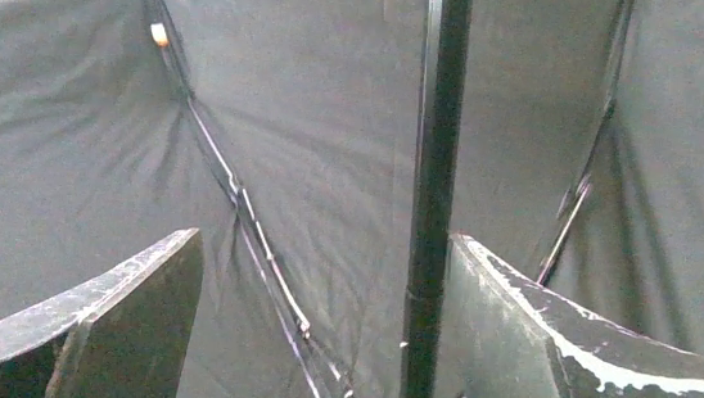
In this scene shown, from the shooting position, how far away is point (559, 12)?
492 millimetres

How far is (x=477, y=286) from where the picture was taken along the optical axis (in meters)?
0.117

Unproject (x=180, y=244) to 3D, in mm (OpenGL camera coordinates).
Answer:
(-41, -11, -134)

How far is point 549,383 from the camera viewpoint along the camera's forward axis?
0.077 m

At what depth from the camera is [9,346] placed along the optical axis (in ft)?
0.252

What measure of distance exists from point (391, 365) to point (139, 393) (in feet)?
0.719

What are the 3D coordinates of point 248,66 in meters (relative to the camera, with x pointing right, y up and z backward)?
(-0.098, 0.126, -0.517)

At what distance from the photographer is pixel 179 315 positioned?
0.130 m

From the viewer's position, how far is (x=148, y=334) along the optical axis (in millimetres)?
111

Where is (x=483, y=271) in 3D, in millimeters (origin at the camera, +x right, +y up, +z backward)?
(28, -15, -118)

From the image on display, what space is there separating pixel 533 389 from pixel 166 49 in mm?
553

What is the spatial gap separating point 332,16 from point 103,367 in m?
0.460

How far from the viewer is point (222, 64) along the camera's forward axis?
52.8cm

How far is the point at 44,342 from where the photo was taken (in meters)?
0.078

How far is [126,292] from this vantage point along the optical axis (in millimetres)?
102

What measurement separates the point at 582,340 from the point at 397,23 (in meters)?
0.447
